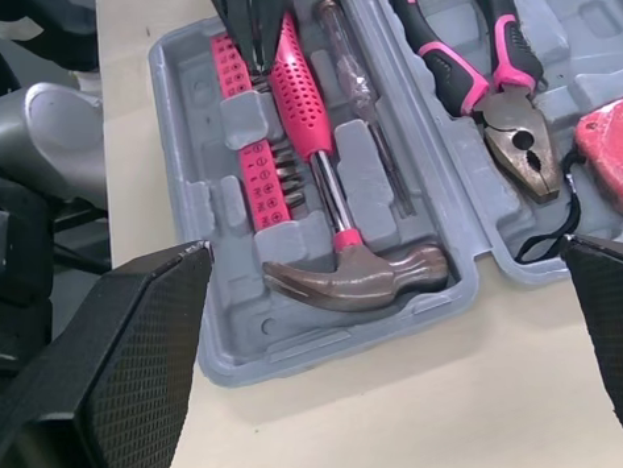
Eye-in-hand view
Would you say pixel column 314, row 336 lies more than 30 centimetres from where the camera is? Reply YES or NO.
NO
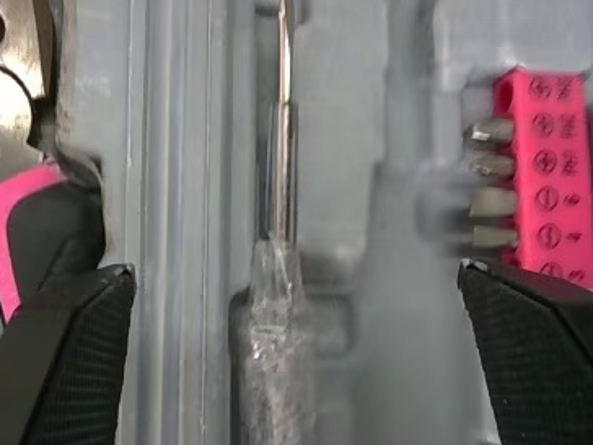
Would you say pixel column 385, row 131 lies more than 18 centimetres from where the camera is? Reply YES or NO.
NO
